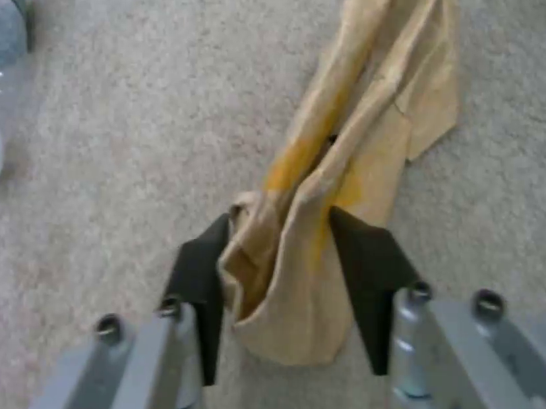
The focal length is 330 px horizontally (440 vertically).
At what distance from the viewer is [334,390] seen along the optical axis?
15.1cm

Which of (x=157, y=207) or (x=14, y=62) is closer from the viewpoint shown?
(x=157, y=207)

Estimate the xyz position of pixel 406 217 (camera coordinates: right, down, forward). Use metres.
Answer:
(0.070, 0.005, 0.174)

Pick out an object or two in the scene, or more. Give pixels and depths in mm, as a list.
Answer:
- small brown paper bag (304, 261): 120 mm

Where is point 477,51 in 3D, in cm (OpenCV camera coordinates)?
(12.5, -7.1, 20.3)

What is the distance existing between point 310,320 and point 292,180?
0.134ft

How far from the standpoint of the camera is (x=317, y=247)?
0.407ft

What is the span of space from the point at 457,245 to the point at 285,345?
0.101m

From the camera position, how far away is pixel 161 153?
7.97 inches

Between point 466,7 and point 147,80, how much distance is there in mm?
216

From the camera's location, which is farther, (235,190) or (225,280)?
(235,190)

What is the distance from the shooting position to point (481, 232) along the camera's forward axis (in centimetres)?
16.7

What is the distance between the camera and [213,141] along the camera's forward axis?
20.1cm

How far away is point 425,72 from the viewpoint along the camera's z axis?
14.6 cm

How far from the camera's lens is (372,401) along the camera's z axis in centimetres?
14.8

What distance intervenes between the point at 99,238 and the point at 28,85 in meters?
0.127

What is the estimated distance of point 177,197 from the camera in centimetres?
19.1

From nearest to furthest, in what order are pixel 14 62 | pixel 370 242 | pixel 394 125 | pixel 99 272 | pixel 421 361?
1. pixel 421 361
2. pixel 370 242
3. pixel 394 125
4. pixel 99 272
5. pixel 14 62
